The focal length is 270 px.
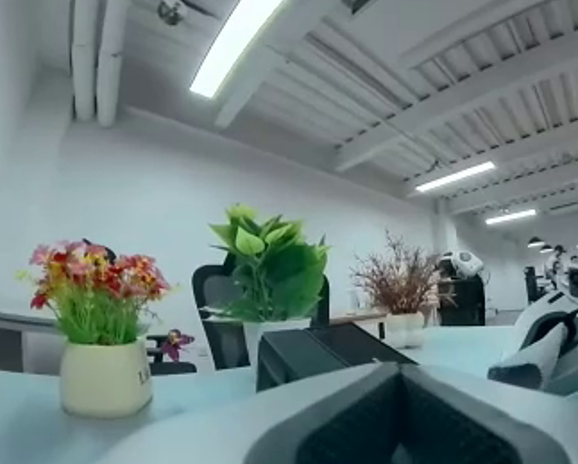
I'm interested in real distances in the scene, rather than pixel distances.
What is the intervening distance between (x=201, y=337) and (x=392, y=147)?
12.178ft

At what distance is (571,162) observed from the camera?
3.13 m

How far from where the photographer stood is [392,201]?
492.4 centimetres

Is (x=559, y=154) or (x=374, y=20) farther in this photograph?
(x=559, y=154)

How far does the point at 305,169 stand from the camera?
4.02 meters

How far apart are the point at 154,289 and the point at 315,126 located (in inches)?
149.00

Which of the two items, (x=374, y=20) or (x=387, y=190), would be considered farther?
(x=387, y=190)

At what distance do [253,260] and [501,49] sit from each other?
315.8 centimetres

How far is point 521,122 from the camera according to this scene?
2.76 metres

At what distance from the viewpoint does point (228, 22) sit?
1.60 metres

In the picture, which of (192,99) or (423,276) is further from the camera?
(192,99)

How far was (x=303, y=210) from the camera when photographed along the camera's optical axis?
3.91 m

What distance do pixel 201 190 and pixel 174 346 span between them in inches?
121.25

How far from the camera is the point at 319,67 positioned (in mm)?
2707

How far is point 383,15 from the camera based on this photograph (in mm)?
1631

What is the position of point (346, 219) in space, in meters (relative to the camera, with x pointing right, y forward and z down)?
(0.889, 4.266, -0.201)

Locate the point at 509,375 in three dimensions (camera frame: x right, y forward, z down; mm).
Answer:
(149, 136, 110)

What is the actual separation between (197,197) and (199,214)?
183mm

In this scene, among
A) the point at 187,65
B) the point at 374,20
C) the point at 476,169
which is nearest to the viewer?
the point at 374,20

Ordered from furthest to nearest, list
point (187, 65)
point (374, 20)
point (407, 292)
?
point (187, 65) → point (374, 20) → point (407, 292)

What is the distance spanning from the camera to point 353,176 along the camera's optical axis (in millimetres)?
4488

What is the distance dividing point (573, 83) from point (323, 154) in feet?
12.23

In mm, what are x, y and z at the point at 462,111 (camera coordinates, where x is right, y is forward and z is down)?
(1905, 2516, -1456)
